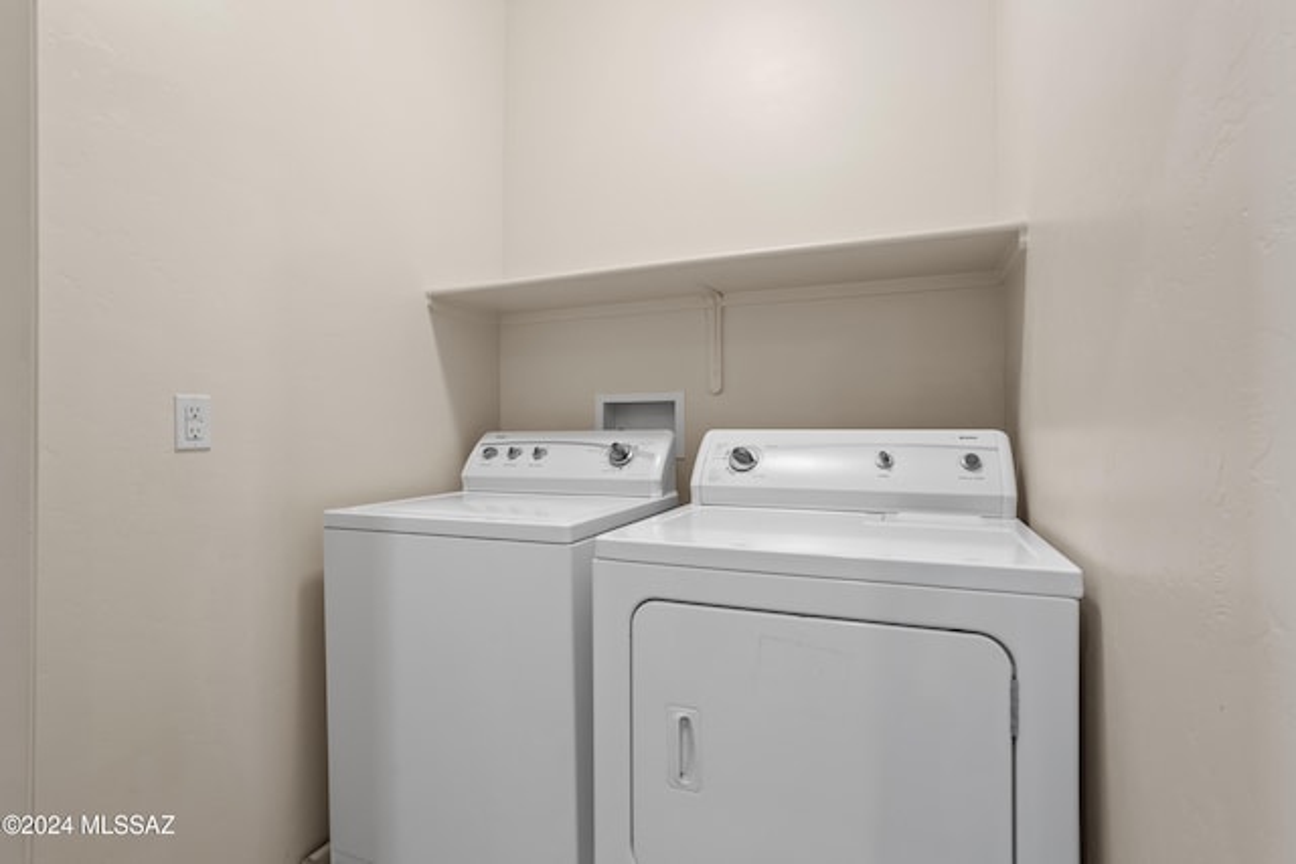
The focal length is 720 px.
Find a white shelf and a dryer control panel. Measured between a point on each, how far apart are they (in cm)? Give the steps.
White shelf: pixel (756, 270), depth ~ 176.4 cm
Dryer control panel: pixel (859, 470), depth ~ 159.8 cm
Gap across the image ~ 52.3 cm
Depth gap = 176.4 - 159.8 = 16.6 cm
Straight-line distance = sqrt(gap across the image**2 + depth gap**2) = sqrt(52.3**2 + 16.6**2) = 54.9 cm
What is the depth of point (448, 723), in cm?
140.9
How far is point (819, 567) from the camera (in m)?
1.13
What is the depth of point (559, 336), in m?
2.20
